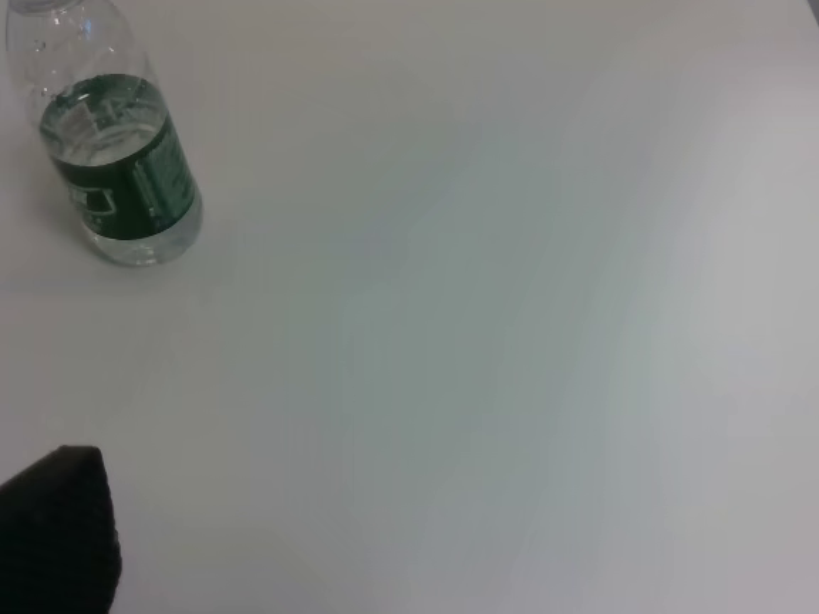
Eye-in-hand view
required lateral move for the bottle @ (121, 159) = left
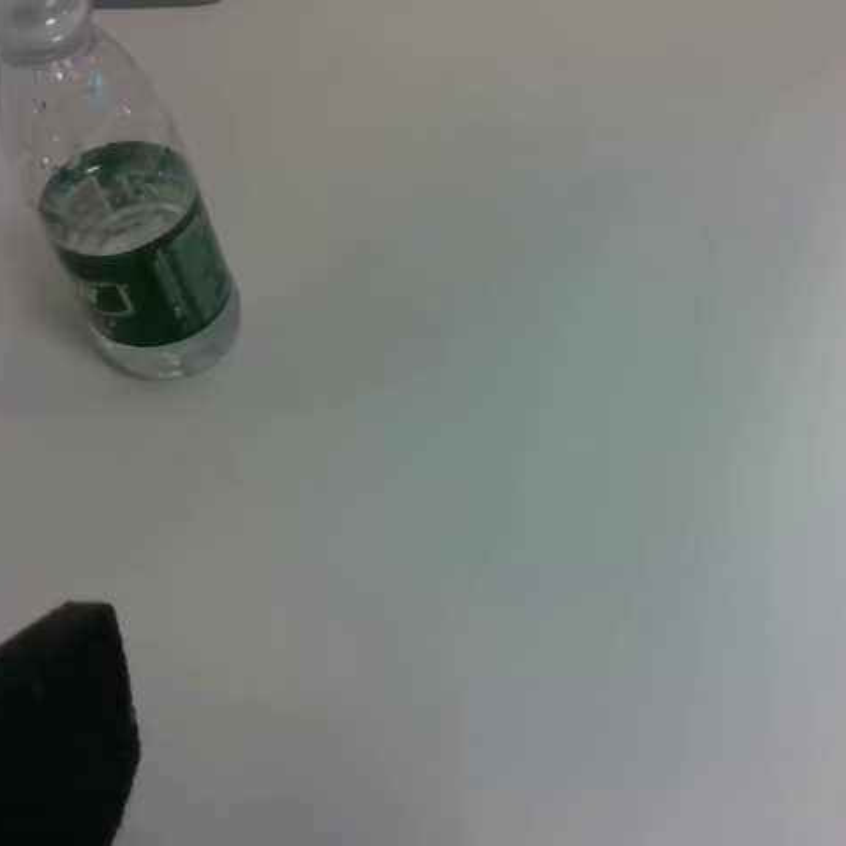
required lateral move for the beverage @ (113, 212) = left
